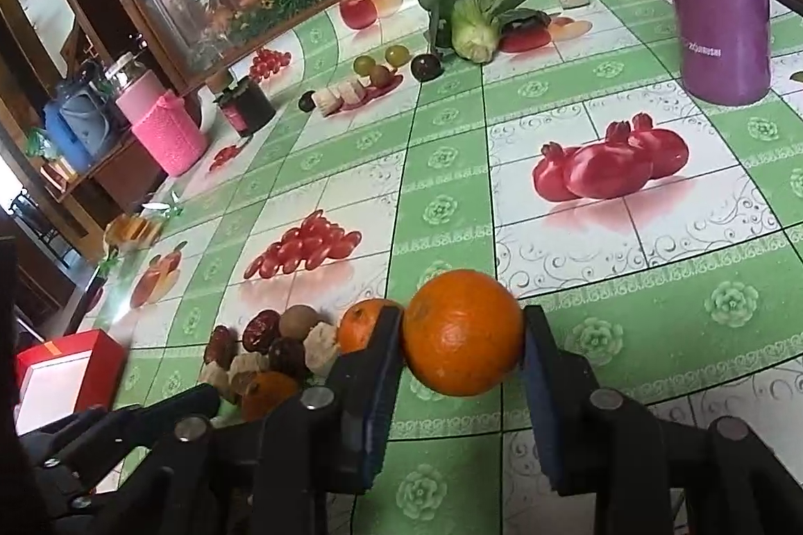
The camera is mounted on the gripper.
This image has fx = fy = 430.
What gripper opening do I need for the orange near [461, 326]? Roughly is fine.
Around 3 cm, I'd say.

